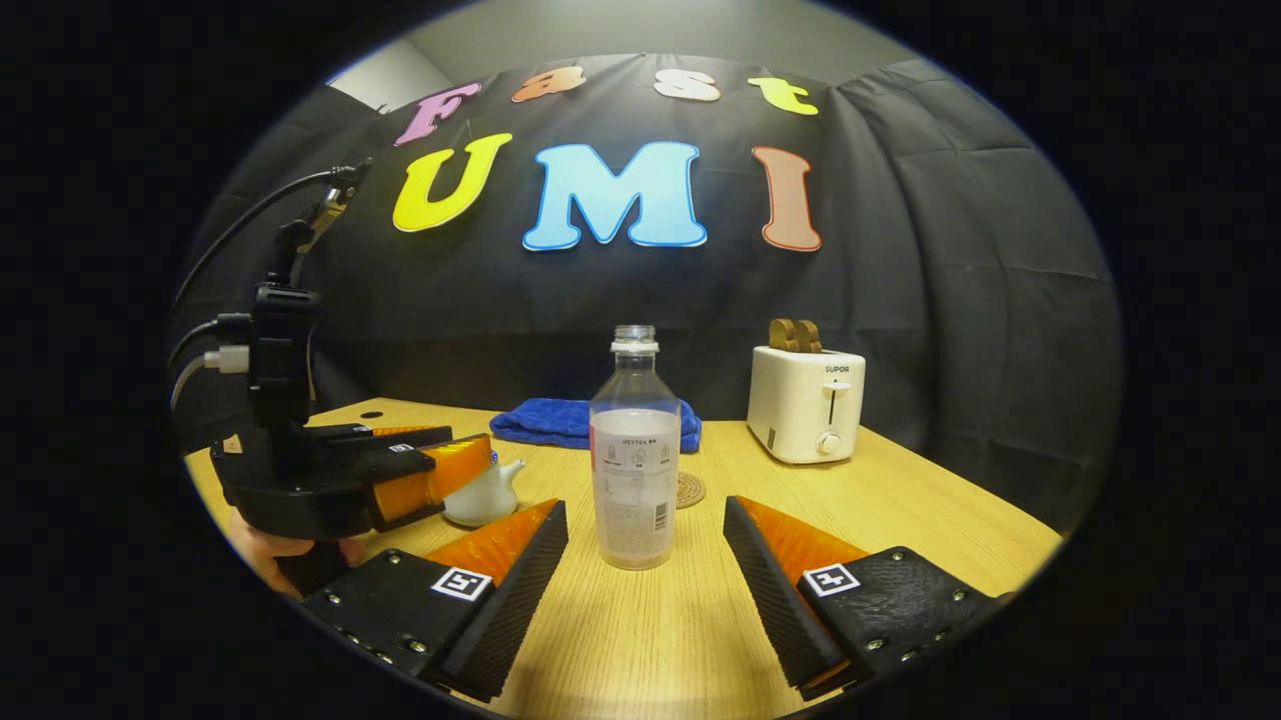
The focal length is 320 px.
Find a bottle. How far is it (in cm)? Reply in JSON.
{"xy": [633, 450], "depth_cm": 17.6}
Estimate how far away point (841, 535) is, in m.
0.21
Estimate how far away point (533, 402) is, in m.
0.59
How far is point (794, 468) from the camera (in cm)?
37.0
